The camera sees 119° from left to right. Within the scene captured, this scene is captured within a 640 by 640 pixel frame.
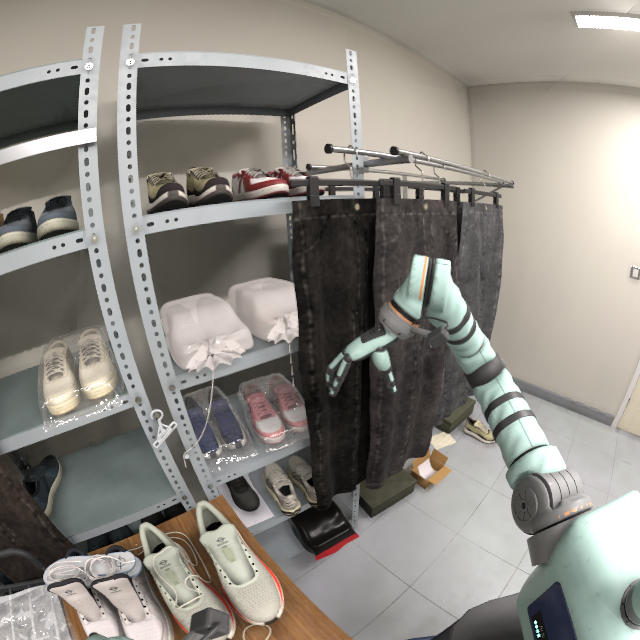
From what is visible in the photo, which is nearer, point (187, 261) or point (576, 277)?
point (187, 261)

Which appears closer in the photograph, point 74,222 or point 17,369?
point 74,222

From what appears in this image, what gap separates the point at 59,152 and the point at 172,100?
1.293 ft

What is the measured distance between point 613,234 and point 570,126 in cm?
83.3

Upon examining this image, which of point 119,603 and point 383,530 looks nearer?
point 119,603

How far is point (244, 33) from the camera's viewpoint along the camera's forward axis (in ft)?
2.712

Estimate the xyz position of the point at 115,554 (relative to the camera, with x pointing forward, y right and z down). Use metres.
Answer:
(0.423, -0.439, 0.503)

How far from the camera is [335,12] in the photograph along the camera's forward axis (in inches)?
39.64

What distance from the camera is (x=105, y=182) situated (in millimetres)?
746

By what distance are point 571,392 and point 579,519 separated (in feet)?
8.148

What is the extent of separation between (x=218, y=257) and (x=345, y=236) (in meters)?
0.579

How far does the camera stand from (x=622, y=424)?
1.559 meters

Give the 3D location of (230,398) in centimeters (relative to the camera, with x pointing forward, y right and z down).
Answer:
(116.3, -35.4, 31.1)

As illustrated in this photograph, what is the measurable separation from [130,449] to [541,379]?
286.7cm

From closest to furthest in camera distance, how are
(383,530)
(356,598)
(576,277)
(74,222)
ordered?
(74,222)
(356,598)
(383,530)
(576,277)

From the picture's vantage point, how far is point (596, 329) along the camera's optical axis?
1687 mm

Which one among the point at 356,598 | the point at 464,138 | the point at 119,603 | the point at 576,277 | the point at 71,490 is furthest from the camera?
the point at 464,138

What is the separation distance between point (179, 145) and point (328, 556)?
187.8 centimetres

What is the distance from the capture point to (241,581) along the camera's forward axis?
43.6 cm

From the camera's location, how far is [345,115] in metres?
1.255

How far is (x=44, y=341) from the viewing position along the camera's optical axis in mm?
729

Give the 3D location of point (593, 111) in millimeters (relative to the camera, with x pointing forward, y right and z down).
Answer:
(1195, 1922, -1465)

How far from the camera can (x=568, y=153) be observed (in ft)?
4.887
